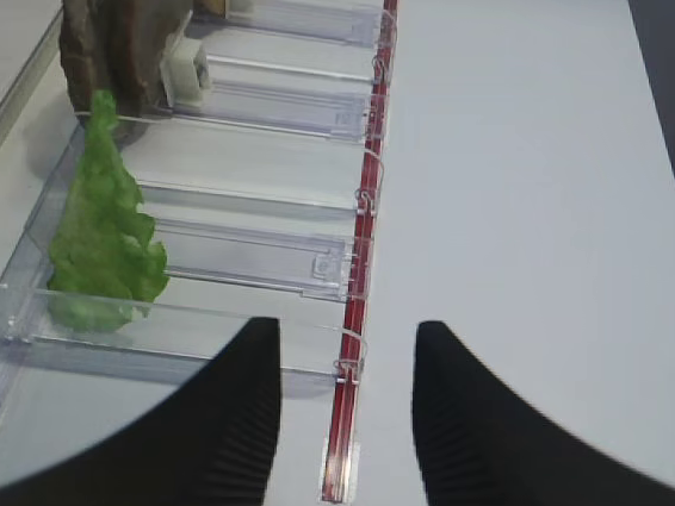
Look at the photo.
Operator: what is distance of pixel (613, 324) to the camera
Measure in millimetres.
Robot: 319 millimetres
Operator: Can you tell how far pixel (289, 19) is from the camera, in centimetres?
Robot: 44.2 centimetres
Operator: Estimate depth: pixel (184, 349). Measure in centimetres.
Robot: 30.0 centimetres
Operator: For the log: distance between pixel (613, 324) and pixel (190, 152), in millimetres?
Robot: 269 millimetres
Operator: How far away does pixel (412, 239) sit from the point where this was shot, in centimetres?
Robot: 34.2 centimetres
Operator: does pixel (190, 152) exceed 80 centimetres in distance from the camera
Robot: no
